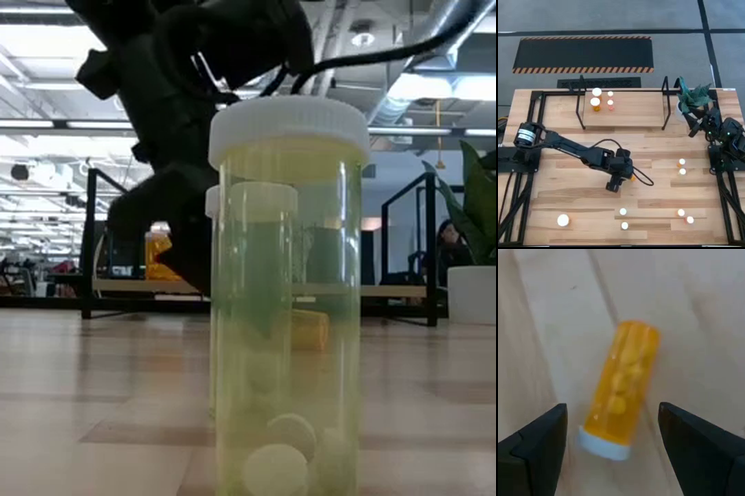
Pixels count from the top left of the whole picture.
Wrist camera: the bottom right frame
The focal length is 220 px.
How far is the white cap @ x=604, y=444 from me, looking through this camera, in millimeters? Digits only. 105
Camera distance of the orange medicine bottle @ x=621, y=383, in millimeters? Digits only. 110
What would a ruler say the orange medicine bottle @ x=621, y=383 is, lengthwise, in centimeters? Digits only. 7.0
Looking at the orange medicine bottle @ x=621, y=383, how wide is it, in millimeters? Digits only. 24
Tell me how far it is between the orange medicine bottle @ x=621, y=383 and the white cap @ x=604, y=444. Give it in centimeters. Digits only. 3.1
